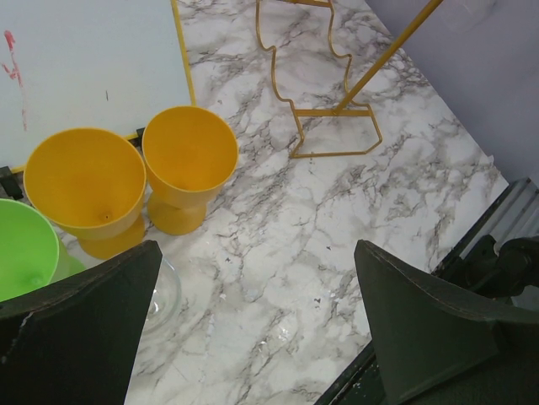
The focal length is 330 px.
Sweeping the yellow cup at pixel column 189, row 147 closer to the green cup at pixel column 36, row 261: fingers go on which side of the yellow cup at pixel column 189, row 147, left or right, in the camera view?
right
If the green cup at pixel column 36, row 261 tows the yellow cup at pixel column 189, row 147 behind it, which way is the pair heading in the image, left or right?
left
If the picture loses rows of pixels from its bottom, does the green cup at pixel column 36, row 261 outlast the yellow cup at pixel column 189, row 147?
no
